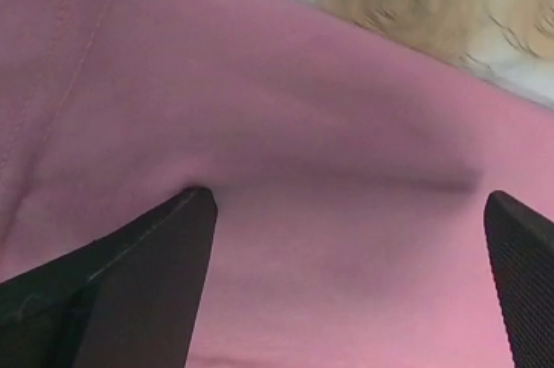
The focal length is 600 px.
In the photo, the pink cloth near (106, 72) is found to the left of the gripper.
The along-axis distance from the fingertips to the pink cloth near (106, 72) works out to 1.0 cm.
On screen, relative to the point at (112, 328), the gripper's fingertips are higher.
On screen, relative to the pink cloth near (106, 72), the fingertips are lower.
